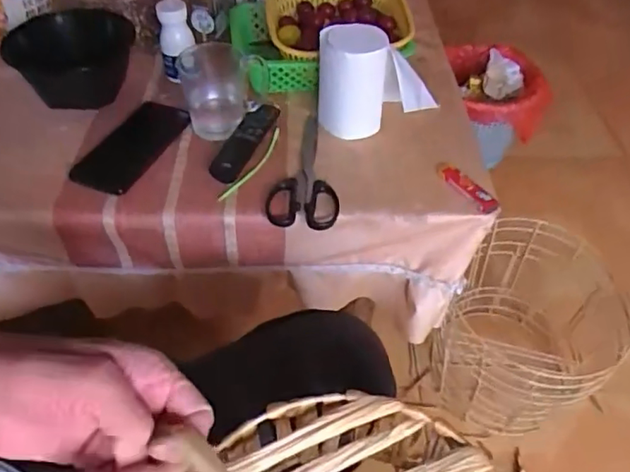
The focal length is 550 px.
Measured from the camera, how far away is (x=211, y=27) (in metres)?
0.806

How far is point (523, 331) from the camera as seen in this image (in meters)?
1.001

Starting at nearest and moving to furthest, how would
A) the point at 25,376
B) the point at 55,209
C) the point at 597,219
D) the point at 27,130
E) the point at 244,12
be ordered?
the point at 25,376, the point at 55,209, the point at 27,130, the point at 244,12, the point at 597,219

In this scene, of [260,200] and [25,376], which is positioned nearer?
[25,376]

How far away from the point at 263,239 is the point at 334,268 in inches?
4.19

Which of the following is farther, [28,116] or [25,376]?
[28,116]

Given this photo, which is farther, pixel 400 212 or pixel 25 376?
pixel 400 212

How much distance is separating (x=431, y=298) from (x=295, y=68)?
1.116 ft

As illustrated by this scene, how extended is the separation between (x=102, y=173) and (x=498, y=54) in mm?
923

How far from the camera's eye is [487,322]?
102.7 centimetres

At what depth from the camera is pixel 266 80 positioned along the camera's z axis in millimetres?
733

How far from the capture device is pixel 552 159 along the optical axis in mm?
1418

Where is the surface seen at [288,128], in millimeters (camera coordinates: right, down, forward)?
(-35, -143, 717)

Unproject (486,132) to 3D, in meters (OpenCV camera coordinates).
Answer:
(0.349, -0.214, 1.122)

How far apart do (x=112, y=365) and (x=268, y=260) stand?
0.363 metres

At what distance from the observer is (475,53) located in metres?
1.232

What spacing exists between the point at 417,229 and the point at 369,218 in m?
0.055

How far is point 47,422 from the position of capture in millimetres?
306

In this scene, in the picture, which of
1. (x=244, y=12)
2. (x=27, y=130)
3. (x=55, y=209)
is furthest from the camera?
(x=244, y=12)

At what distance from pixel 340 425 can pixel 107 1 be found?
713mm

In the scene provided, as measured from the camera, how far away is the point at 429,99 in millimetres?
720

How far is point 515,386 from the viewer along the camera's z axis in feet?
2.490

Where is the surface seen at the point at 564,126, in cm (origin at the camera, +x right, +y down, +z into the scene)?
(71.0, -31.7, 156.7)
